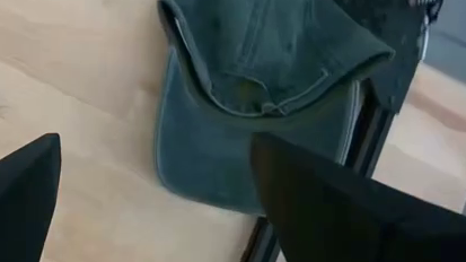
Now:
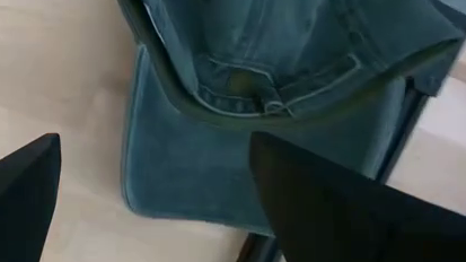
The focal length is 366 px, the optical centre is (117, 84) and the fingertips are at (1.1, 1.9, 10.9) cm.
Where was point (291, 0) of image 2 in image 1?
[275, 29]
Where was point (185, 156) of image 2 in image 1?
[202, 145]
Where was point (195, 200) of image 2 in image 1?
[211, 184]
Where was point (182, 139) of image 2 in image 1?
[199, 129]
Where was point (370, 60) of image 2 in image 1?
[334, 70]
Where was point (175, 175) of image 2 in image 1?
[194, 159]
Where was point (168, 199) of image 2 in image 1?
[190, 180]
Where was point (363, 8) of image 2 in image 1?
[326, 35]
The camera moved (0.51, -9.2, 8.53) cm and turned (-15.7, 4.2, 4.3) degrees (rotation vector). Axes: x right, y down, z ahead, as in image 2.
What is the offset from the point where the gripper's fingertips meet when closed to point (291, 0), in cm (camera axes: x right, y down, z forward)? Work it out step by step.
Same point in image 1: (275, 29)
Lens distortion: small
Corrected for the turn = (275, 29) rotated by (15.7, -4.2, -4.3) degrees = (248, -89)
Shift in y = -89 - 0 = -89 px
Pixels from centre = -89 - 84 = -173 px
Depth = (focal length * move down - pixels from centre * move ahead) / shift = (366 * (-9.2) - (-173) * 8.53) / (-89) = (-3367.2 - (-1475.69)) / (-89) = -1891.51 / (-89) = 21.3 cm
Right of the camera = (x - centre x) * depth / focal length = (291 - 117) * 21.3 / 366 = 10.1 cm
Down from the camera = (y - centre y) * depth / focal length = (0 - 84) * 21.3 / 366 = -4.9 cm
From the fingertips = (right, down, depth) - fingertips = (10.1, -4.9, 21.3) - (1.1, 1.9, 10.9) = (9.0, -6.8, 10.4) cm
Would closing now pinch that exact spot? no
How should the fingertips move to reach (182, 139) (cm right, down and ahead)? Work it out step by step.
Same point in image 1: (199, 129)
Lens distortion: small
Corrected for the turn = (199, 129) rotated by (15.7, -4.2, -4.3) degrees = (171, 23)
Shift in y = 23 - 139 = -116 px
Pixels from centre = 23 - 84 = -61 px
Depth = (focal length * move down - pixels from centre * move ahead) / shift = (366 * (-9.2) - (-61) * 8.53) / (-116) = (-3367.2 - (-520.33)) / (-116) = -2846.87 / (-116) = 24.5 cm
Right of the camera = (x - centre x) * depth / focal length = (182 - 117) * 24.5 / 366 = 4.4 cm
Down from the camera = (y - centre y) * depth / focal length = (139 - 84) * 24.5 / 366 = 3.7 cm
From the fingertips = (right, down, depth) - fingertips = (4.4, 3.7, 24.5) - (1.1, 1.9, 10.9) = (3.3, 1.8, 13.6) cm
Would closing now pinch that exact spot? no
